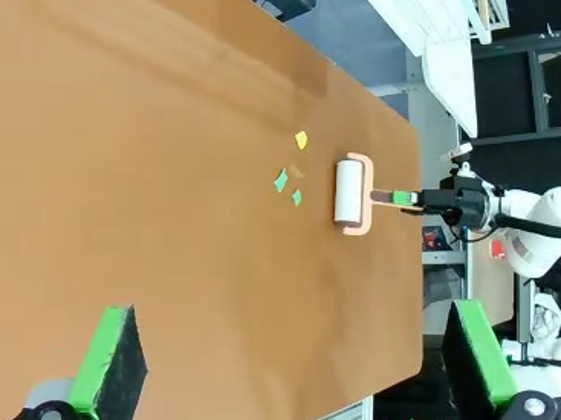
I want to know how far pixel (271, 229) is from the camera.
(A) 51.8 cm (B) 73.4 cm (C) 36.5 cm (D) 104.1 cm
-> B
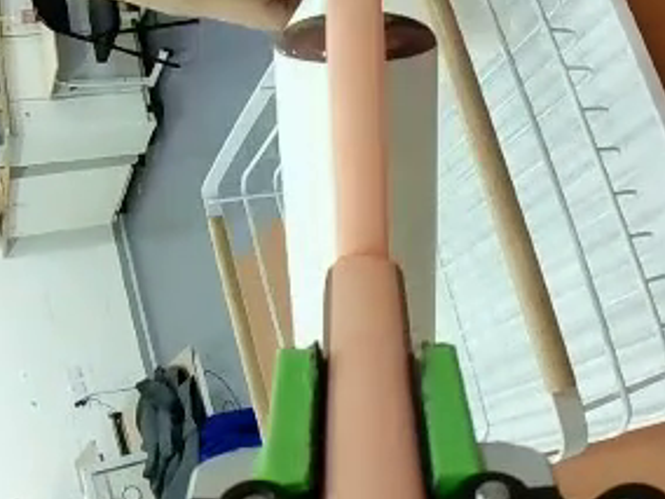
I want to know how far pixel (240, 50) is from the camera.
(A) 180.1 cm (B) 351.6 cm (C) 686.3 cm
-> B
